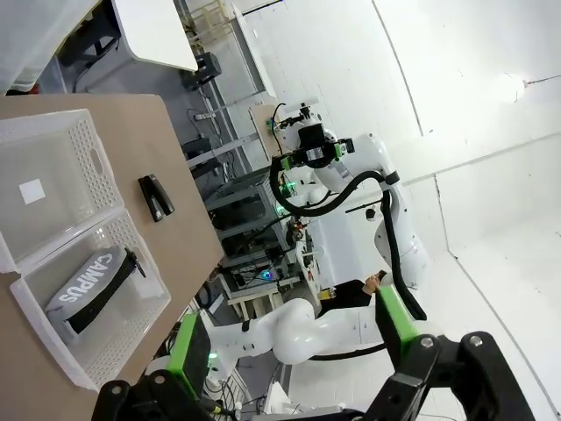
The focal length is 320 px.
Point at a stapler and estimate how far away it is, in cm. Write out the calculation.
Position in the image: (155, 196)
Edge pixels: (145, 176), (164, 215)
Span in pixels = sqrt((164 - 145)**2 + (215 - 176)**2) = 43 px
Physical span ~ 10.6 cm
Depth = focal length * physical span / span in pixels = 320 * 10.6 / 43 = 78.9 cm
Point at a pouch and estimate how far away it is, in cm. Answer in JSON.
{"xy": [93, 281], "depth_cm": 47.0}
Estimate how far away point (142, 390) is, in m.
0.088
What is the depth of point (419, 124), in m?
3.647
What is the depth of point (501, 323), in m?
2.467
